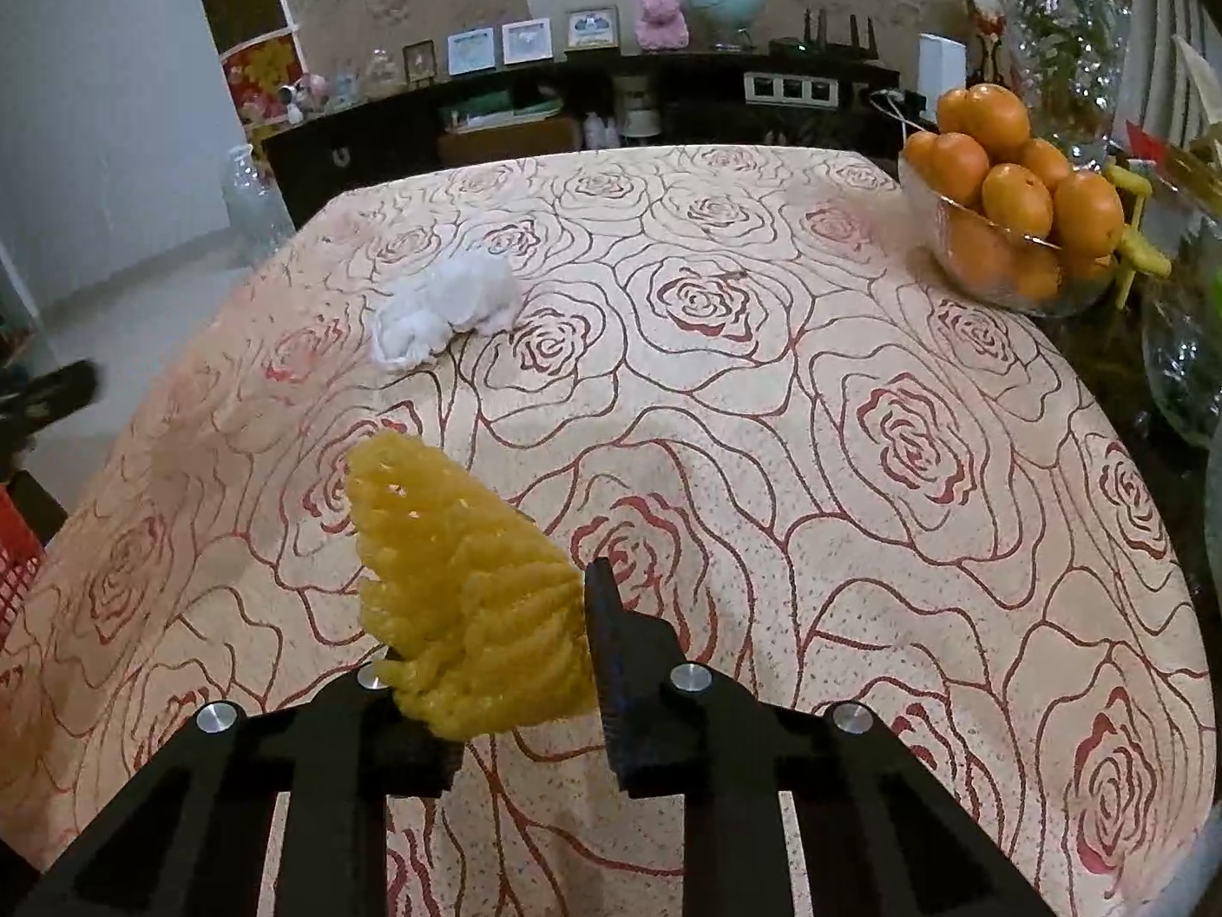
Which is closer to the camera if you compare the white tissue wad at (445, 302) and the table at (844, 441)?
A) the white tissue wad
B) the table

B

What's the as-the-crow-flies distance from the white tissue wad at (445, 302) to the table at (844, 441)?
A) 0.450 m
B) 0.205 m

B

